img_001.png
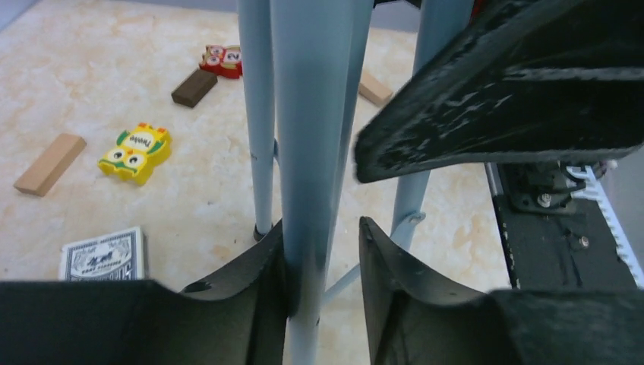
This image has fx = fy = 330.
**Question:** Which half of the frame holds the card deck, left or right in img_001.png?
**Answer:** left

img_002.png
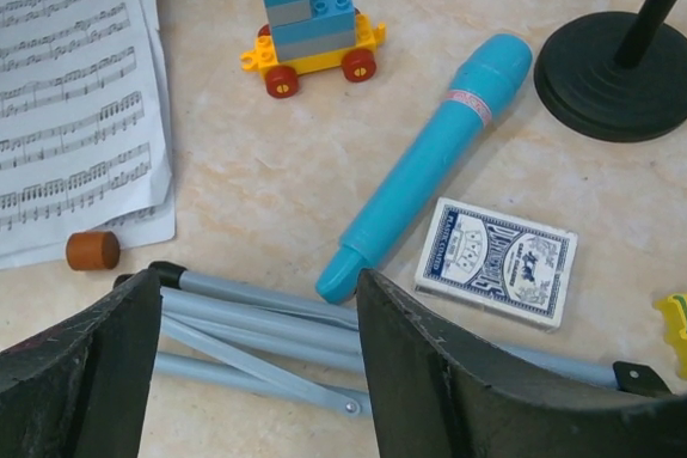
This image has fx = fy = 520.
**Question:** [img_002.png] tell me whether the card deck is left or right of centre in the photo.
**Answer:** right

